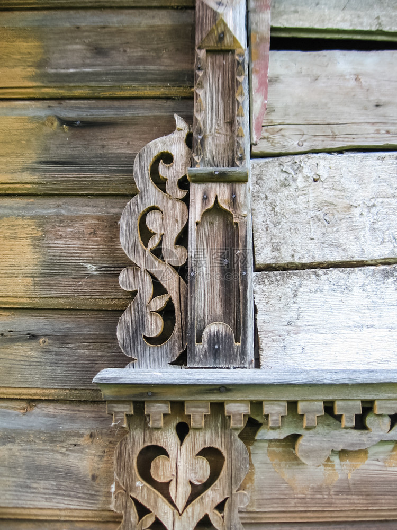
Looking at the picture, what's the actual width of the carved wooden ornament at (155, 253)?
Answer:
about 11.0 centimeters
Quick question, how long is the carved wooden ornament at (155, 253)?
Answer:
about 43.5 centimeters
For a two-finger grasp, how wide is the heart-shaped carving at (180, 473)?
Answer:
about 13.0 centimeters
The carved wooden ornament at (155, 253) — depth?
Answer:
about 88.6 centimeters
Roughly how far is the carved wooden ornament at (155, 253) from the heart-shaped carving at (180, 473) in the actual scene?
Answer:
about 36.2 centimeters
